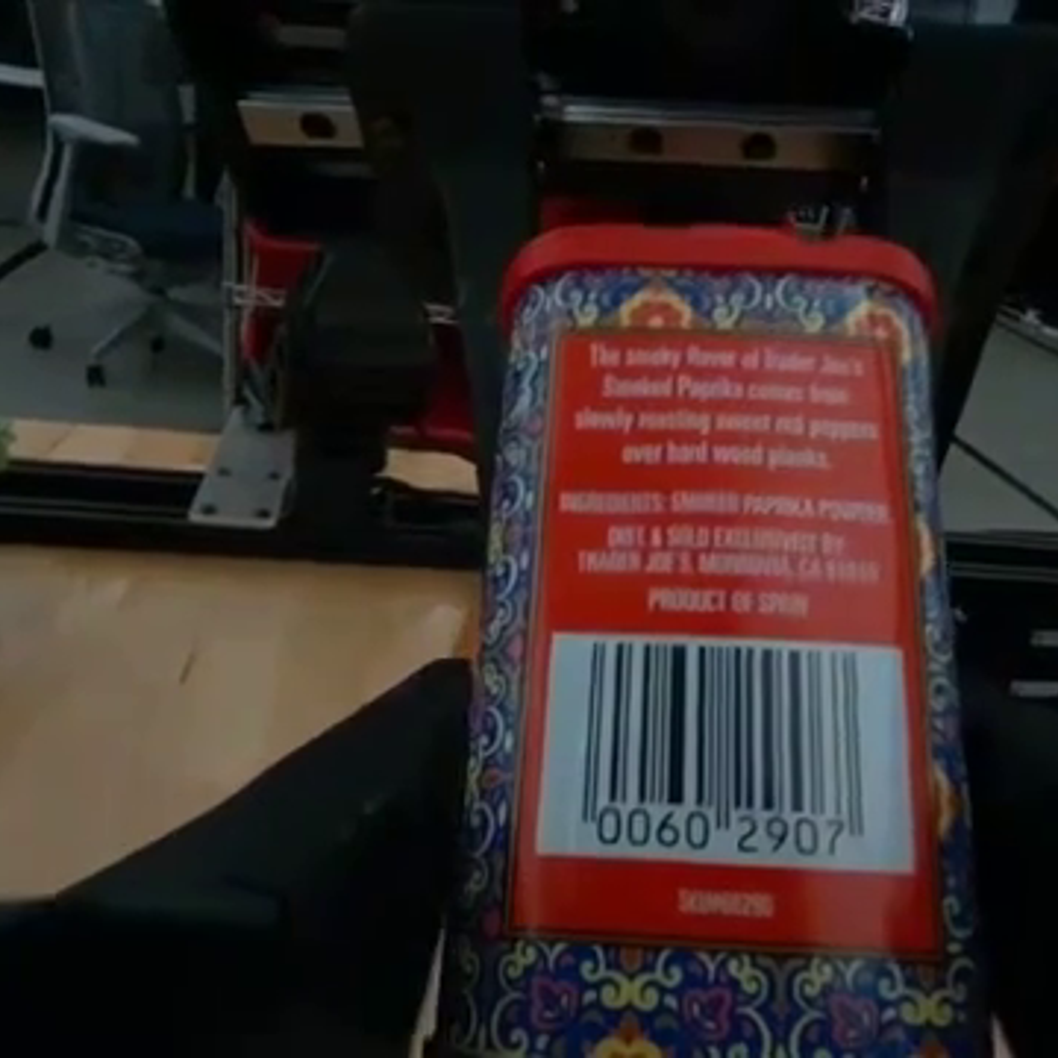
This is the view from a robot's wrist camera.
Seen from the camera, the barcode label at pixel x=724, y=739 lies at a depth of 3 inches.
